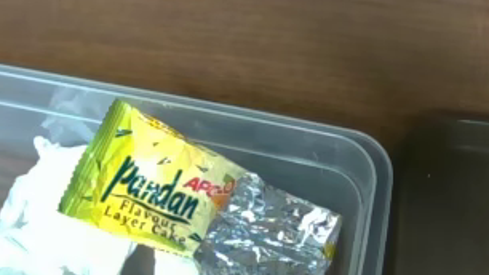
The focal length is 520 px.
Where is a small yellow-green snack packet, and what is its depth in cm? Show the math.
Location: (149, 189)
Edges: (85, 152), (208, 221)
Size in pixels = √((208 - 85)² + (221 - 152)²) = 141 px
Physical size ≈ 6.4 cm
Depth = focal length × physical size / size in pixels = 520 × 6.4 / 141 = 23.6 cm
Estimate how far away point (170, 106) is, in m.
0.232
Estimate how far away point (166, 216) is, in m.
0.242
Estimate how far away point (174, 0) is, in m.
0.380
